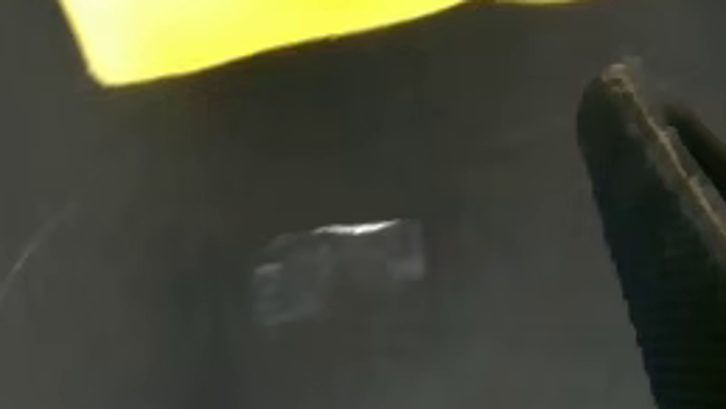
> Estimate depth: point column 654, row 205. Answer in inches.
4.4 inches
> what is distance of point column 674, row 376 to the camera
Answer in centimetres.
11.1 centimetres
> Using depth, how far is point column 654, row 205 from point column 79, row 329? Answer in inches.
8.8 inches
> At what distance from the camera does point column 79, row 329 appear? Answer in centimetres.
29.2 centimetres
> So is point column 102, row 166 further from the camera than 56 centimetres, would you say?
no
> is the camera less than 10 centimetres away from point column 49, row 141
no
